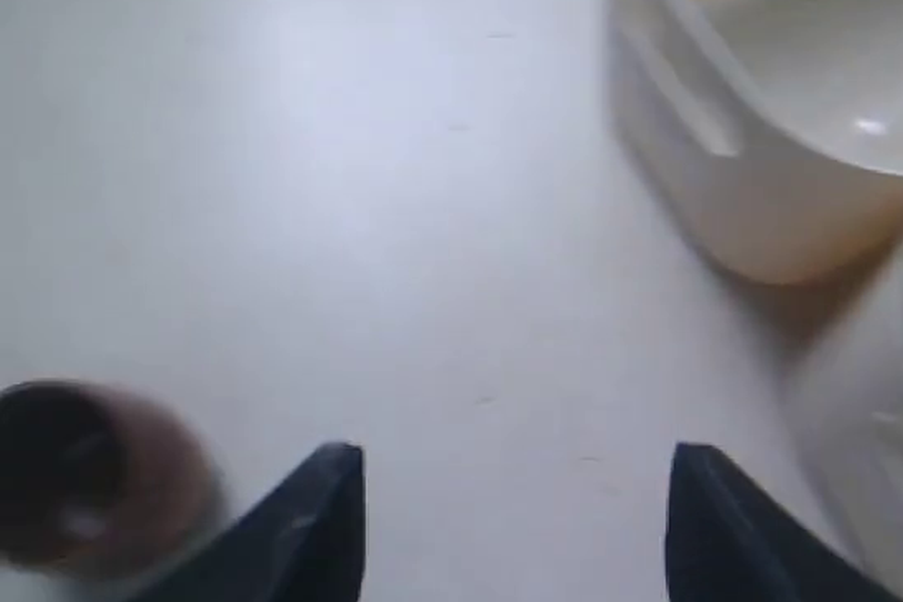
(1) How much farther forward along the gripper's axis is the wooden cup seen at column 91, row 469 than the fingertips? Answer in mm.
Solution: 193 mm.
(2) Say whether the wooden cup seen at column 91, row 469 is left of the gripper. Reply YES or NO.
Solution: YES.
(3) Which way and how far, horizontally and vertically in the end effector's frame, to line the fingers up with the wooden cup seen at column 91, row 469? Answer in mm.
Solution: Left: 177 mm and down: 119 mm.
